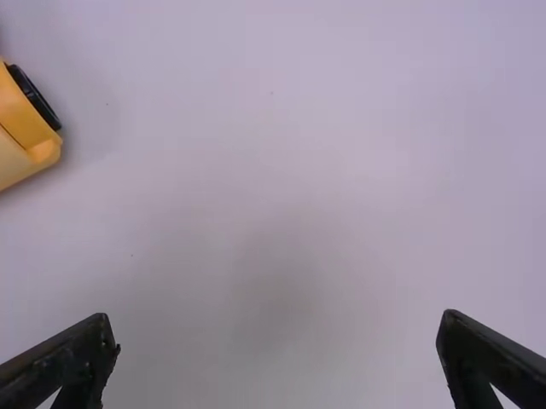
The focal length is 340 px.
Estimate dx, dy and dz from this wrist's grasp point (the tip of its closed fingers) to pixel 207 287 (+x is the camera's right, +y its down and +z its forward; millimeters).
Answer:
(-32, 2, 61)

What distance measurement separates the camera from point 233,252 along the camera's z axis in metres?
0.161

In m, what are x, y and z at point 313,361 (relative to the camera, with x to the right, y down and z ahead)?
(0.020, 0.078, 0.169)

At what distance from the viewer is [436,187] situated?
0.200 meters

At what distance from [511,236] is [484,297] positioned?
0.046 meters

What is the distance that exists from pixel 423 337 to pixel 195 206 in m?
0.147

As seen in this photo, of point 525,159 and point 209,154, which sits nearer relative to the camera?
point 209,154

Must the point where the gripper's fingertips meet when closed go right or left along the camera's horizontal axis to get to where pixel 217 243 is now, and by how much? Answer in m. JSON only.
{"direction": "left", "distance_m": 0.027}

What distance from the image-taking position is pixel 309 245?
6.80 inches

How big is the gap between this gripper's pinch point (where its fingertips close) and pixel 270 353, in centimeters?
7.7

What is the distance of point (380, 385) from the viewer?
0.180 metres

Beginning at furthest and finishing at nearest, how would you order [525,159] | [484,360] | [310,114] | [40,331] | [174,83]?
[525,159] → [310,114] → [174,83] → [40,331] → [484,360]

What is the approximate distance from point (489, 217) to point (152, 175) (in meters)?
0.203

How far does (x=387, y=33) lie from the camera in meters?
0.197

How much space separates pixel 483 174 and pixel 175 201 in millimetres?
190

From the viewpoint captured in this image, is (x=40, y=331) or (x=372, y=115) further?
(x=372, y=115)

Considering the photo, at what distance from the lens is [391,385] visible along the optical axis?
0.596ft

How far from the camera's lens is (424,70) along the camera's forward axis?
8.03 inches

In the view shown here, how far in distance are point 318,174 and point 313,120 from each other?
29 mm

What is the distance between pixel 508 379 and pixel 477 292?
0.521ft

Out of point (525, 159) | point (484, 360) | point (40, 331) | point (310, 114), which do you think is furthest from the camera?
point (525, 159)

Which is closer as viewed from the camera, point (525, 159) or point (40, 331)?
point (40, 331)

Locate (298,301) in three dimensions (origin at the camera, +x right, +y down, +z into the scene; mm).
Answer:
(12, 47, 169)

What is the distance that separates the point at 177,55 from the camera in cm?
16.0

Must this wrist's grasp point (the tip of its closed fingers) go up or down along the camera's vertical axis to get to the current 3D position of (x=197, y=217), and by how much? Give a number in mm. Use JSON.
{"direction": "up", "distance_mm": 30}

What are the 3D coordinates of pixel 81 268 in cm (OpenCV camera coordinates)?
(-8.2, 2.6, 14.1)

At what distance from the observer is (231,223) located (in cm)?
16.2
